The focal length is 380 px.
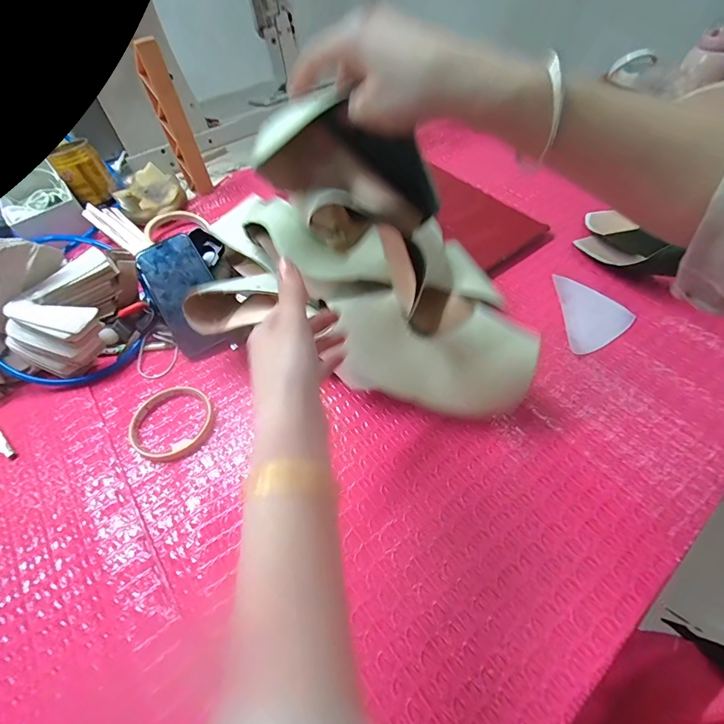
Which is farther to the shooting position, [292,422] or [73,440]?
[73,440]

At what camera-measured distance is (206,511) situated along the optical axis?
1.166 ft

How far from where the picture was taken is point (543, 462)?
0.37m

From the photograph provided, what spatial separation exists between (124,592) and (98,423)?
0.19 meters

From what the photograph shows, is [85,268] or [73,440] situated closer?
[73,440]

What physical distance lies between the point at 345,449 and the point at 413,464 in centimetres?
6.8

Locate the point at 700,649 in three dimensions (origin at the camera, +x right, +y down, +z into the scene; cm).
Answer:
(34.3, 29.2, 39.0)

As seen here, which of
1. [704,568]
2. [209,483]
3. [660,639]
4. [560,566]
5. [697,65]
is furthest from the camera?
[704,568]

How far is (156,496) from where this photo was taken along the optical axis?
371 mm

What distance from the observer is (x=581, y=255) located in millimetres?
537

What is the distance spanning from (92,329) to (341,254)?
296 mm

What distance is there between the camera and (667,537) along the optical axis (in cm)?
32.1

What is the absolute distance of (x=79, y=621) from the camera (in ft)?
1.01

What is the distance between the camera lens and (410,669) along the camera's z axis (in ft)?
0.92

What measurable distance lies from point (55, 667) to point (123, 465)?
0.532ft

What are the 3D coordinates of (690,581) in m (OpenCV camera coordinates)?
(0.840, 0.561, 0.982)

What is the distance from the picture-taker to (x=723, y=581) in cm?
97.6

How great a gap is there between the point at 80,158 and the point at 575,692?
2.758 feet

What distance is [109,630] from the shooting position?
303 millimetres

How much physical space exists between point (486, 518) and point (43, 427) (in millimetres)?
473

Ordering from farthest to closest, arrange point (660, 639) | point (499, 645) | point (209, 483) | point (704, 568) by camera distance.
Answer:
point (704, 568) → point (660, 639) → point (209, 483) → point (499, 645)

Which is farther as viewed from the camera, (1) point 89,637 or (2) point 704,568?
(2) point 704,568

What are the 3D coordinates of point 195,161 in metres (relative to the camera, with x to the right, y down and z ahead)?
(-0.255, -0.307, 0.587)
